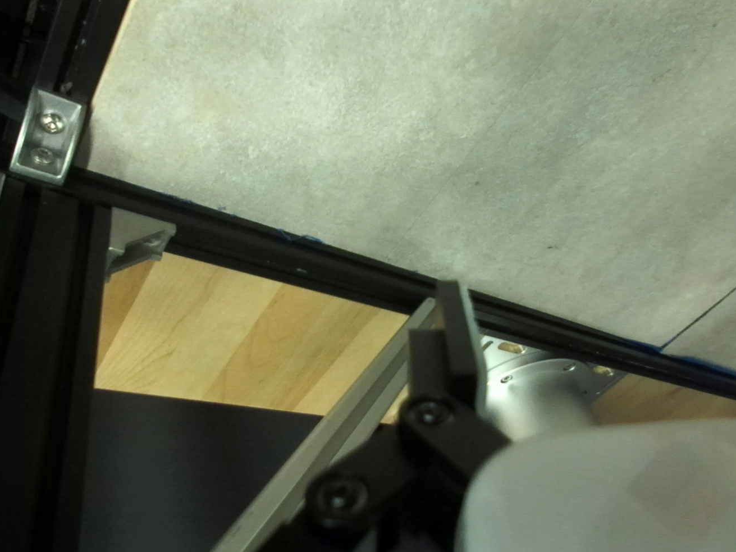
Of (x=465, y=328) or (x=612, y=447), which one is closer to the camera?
(x=612, y=447)

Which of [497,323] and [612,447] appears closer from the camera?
[612,447]

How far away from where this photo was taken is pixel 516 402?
464 mm

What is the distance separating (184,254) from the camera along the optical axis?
28.2cm

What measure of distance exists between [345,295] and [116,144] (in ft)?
0.446

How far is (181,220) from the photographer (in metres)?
0.274

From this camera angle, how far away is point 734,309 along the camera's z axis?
501 mm

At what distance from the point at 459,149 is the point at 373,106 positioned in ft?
0.181

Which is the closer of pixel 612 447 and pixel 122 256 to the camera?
pixel 612 447

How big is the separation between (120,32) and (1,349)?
0.403ft

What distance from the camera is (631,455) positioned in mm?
76

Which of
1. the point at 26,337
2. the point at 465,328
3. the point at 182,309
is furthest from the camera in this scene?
the point at 182,309

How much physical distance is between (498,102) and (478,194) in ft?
0.182

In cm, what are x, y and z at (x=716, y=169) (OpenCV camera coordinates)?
(21.9, -6.7, 37.1)

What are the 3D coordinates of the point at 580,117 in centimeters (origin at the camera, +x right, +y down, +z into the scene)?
(11.2, -8.3, 31.4)

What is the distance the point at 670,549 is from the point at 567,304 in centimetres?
38.6

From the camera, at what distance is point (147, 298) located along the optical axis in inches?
13.15

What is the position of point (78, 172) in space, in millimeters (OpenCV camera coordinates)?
(-122, -43, 256)

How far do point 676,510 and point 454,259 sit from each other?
301mm

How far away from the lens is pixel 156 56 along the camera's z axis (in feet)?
0.781

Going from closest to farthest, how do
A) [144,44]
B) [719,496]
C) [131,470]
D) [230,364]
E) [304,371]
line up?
1. [719,496]
2. [144,44]
3. [230,364]
4. [304,371]
5. [131,470]

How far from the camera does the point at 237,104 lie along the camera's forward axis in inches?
10.25

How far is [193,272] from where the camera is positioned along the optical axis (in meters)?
0.329
